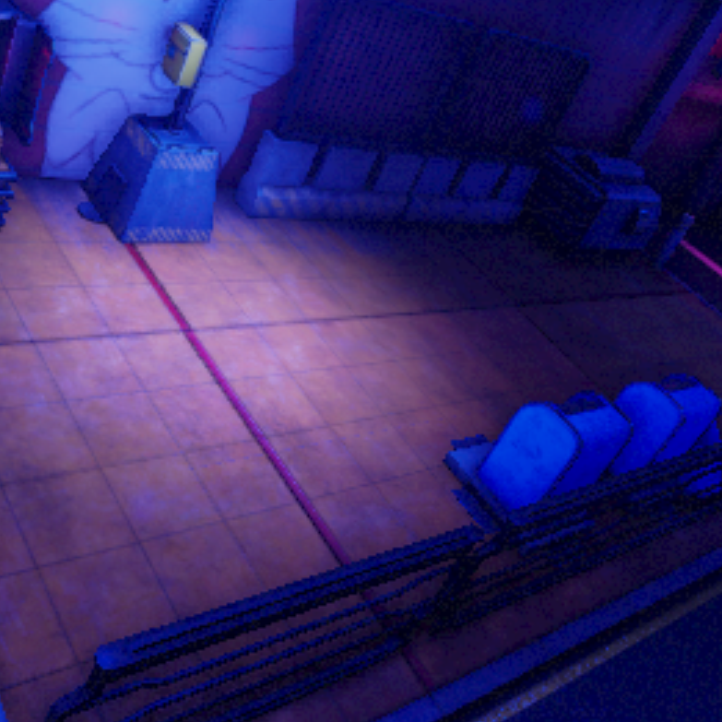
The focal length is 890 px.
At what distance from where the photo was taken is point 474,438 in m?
8.80

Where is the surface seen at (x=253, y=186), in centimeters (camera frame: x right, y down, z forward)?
(-127, -210, 1028)

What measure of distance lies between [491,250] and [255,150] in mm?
3898

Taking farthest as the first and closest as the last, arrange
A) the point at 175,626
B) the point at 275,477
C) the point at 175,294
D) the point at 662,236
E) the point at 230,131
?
the point at 662,236 → the point at 230,131 → the point at 175,294 → the point at 275,477 → the point at 175,626

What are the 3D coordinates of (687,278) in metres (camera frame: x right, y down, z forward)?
(5.92, -1.59, 15.96)

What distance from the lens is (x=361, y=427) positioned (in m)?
8.20

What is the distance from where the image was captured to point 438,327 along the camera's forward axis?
10252mm

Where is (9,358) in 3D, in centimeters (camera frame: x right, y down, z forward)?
(-276, -6, 700)

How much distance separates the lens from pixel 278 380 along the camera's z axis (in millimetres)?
8212

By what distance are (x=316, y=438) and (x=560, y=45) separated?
7779mm

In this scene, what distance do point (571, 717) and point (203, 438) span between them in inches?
138

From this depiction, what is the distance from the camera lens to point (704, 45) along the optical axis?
14100mm

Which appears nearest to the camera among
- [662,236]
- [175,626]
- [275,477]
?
[175,626]

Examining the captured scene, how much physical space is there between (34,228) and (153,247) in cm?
118

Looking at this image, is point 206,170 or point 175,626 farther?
point 206,170

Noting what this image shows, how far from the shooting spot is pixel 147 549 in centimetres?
617

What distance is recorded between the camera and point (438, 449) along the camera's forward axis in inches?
332

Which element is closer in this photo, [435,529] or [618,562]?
[435,529]

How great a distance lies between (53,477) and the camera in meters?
6.30

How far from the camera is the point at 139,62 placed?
29.1 ft

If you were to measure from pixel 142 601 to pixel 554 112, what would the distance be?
10.4 meters

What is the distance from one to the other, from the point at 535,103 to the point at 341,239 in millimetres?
4310
